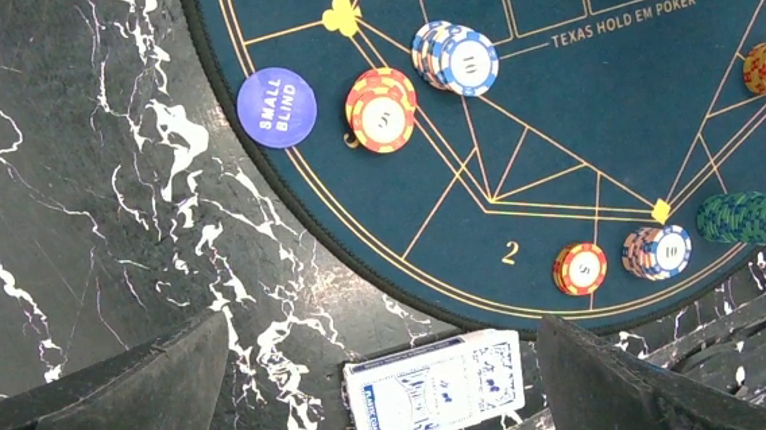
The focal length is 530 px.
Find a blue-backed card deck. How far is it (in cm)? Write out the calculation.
Position in the image: (417, 395)
Edge pixels: (353, 413), (521, 370)
Apparent size = √((521 − 353)² + (413 − 370)²) = 173 px
Actual size ≈ 12.9 cm
Depth = focal length × actual size / apparent size = 530 × 12.9 / 173 = 39.5 cm
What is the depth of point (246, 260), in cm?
33.9
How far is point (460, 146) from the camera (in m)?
0.366
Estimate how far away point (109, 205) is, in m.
0.310
